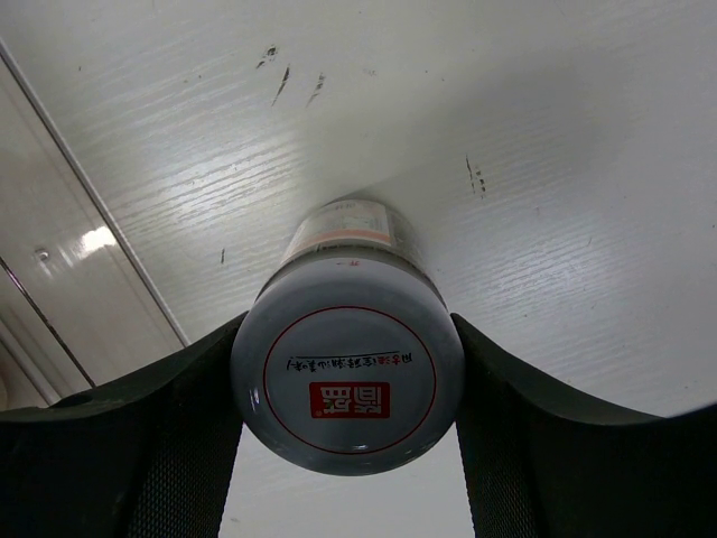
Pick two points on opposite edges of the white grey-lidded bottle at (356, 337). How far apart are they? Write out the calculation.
True span ≈ 5.8 cm
Endpoints: (234, 392), (441, 300)
Span in the image = √((441 − 234)² + (392 − 300)²) = 227 px
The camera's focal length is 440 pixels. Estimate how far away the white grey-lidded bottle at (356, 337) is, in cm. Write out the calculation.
Depth = focal length × true span / span in the image = 440 × 5.8 / 227 = 11.2 cm
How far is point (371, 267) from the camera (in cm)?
10.7
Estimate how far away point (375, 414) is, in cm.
11.1
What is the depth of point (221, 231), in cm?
19.6
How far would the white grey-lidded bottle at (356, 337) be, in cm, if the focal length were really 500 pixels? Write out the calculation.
Depth = focal length × true span / span in the image = 500 × 5.8 / 227 = 12.8 cm
